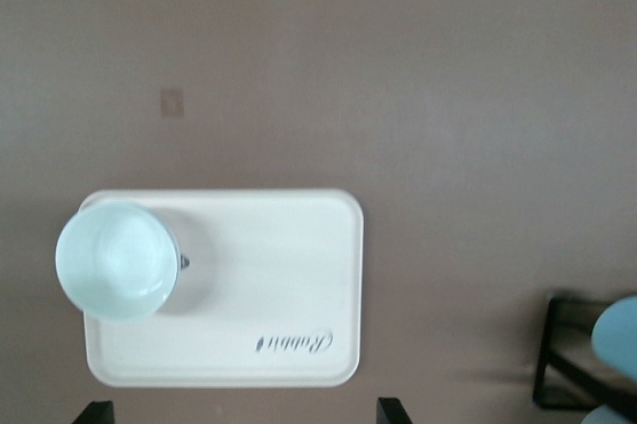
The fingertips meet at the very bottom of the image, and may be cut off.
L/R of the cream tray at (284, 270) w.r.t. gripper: right
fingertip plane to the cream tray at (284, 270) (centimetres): 32.5
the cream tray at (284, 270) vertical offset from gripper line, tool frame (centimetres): 0.1 up
